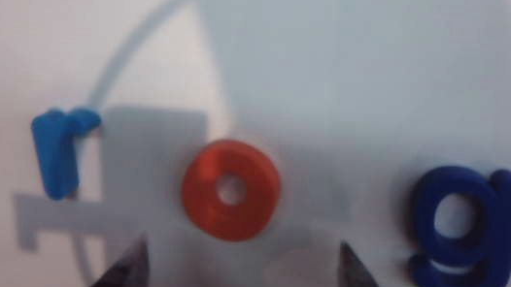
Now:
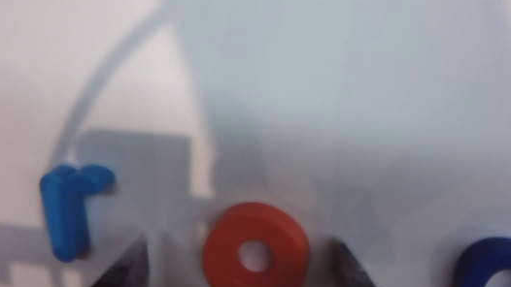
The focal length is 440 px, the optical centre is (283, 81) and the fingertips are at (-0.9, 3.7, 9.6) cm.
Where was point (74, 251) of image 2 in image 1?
[66, 188]
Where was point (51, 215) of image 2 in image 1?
[41, 155]
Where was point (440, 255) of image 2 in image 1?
[397, 184]
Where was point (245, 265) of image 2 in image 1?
[221, 197]
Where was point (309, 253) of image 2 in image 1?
[279, 189]
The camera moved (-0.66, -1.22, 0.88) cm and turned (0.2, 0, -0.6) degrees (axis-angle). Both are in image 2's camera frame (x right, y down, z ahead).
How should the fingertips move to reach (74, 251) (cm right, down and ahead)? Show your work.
In image 1: (66, 188)
Lens distortion: small
With the camera's turn undone = (66, 188) rotated by (-0.2, 0, 0.6) degrees = (65, 187)
Shift in y = 187 - 251 = -64 px
Pixels from centre = 187 - 81 = 106 px
Depth = (focal length · move down - pixels from centre · move ahead) / shift = (440 · (-1.22) - 106 · 0.88) / (-64) = (-536.8 - 93.28) / (-64) = -630.08 / (-64) = 9.8 cm
Right of the camera = (x - centre x) · depth / focal length = (74 - 283) · 9.8 / 440 = -4.7 cm
Down from the camera = (y - centre y) · depth / focal length = (251 - 81) · 9.8 / 440 = 3.8 cm
Offset = (right, down, depth) - fingertips = (-4.7, 3.8, 9.8) - (-0.9, 3.7, 9.6) = (-3.8, 0.1, 0.2) cm
Between the fingers? maybe
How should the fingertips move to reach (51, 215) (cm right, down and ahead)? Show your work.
In image 1: (41, 155)
Lens distortion: small
With the camera's turn undone = (41, 155) rotated by (-0.2, 0, 0.6) degrees = (40, 154)
Shift in y = 154 - 215 = -61 px
Pixels from centre = 154 - 81 = 73 px
Depth = (focal length · move down - pixels from centre · move ahead) / shift = (440 · (-1.22) - 73 · 0.88) / (-61) = (-536.8 - 64.24) / (-61) = -601.04 / (-61) = 9.9 cm
Right of the camera = (x - centre x) · depth / focal length = (51 - 283) · 9.9 / 440 = -5.2 cm
Down from the camera = (y - centre y) · depth / focal length = (215 - 81) · 9.9 / 440 = 3.0 cm
Offset = (right, down, depth) - fingertips = (-5.2, 3.0, 9.9) - (-0.9, 3.7, 9.6) = (-4.3, -0.7, 0.3) cm
Between the fingers? maybe
